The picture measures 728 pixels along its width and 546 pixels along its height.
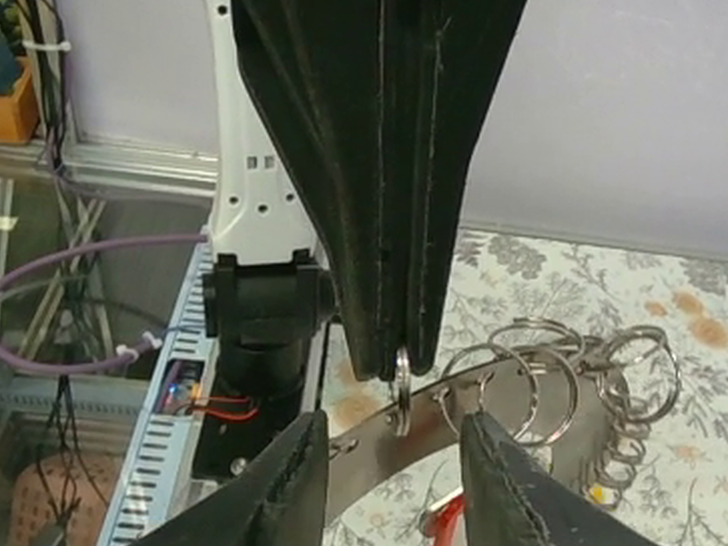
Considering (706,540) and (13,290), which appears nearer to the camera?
(706,540)

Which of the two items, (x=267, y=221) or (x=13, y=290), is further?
(x=13, y=290)

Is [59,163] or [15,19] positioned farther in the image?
[15,19]

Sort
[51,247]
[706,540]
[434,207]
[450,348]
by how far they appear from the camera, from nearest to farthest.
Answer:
[434,207]
[706,540]
[450,348]
[51,247]

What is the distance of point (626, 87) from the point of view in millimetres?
770

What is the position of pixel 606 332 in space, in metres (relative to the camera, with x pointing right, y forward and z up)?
(0.224, 0.714, -0.055)

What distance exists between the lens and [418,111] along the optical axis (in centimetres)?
12.8

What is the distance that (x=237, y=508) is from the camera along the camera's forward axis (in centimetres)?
9.4

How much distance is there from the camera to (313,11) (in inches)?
4.59

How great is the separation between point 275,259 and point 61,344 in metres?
0.238

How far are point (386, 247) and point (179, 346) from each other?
538 mm

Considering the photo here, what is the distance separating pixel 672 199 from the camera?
0.851 metres

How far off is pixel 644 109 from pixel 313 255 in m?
0.438

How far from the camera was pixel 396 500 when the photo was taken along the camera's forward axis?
55.8 centimetres

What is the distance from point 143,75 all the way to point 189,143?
0.085 m

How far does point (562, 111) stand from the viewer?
0.793 meters

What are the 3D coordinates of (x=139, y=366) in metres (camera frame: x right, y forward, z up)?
(-0.178, 0.630, -0.075)

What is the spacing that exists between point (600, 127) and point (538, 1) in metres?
0.151

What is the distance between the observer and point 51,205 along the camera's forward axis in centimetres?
77.0

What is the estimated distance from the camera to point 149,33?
768 millimetres

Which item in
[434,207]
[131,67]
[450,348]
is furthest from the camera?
[131,67]

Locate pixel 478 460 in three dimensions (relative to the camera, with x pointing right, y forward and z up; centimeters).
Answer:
(1.7, 11.7, -2.9)

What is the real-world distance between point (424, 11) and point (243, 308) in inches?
15.96
